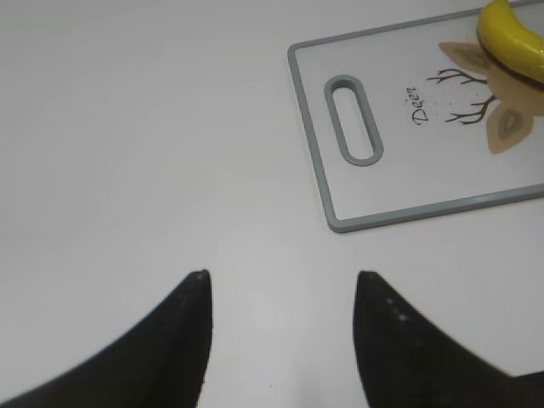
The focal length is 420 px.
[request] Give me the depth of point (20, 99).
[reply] About 18.8 inches.
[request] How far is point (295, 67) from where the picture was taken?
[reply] About 17.9 inches.
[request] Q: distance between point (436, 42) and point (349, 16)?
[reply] About 4.1 inches.
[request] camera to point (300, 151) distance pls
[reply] About 16.2 inches.
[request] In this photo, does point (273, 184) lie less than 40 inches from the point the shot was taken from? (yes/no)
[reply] Yes.
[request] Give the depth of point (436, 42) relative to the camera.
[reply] About 17.7 inches.
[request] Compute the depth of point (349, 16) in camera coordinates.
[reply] About 19.2 inches.
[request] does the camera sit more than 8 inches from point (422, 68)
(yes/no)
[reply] Yes.
